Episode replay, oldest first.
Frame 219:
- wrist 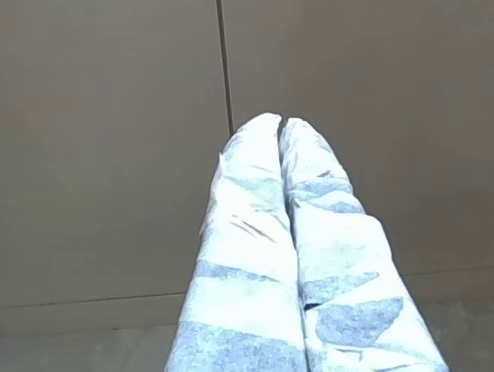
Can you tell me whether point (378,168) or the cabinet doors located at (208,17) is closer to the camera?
the cabinet doors located at (208,17)

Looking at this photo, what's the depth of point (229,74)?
64 cm

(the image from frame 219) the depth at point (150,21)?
58 cm

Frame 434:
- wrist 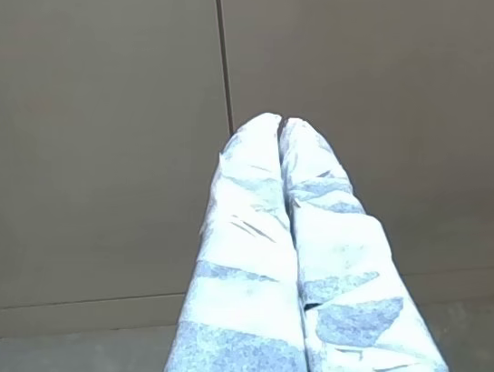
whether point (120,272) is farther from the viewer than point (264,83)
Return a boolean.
true

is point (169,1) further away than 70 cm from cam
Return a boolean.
false

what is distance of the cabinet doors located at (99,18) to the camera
58 cm

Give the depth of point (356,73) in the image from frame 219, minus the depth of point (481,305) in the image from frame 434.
-37 cm

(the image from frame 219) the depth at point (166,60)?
62 cm

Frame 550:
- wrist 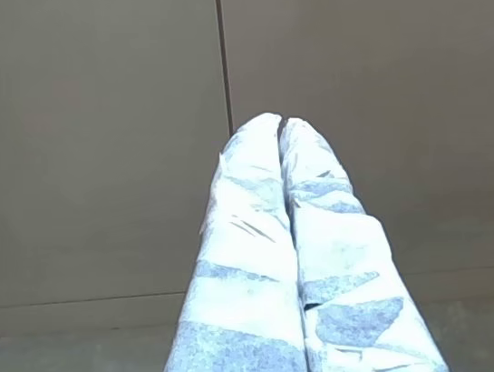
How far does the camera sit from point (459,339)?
99 cm

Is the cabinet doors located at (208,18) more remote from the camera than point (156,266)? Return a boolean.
false

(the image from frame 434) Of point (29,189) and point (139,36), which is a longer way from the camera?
point (29,189)

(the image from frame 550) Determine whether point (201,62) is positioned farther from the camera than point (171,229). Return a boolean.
false

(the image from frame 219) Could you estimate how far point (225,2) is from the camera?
58 cm

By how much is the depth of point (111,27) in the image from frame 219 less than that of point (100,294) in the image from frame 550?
34 cm

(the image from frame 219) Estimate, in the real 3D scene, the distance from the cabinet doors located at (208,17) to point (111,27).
10 cm

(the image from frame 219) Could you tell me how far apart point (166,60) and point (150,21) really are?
5 cm

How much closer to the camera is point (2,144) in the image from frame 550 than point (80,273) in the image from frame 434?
20 cm

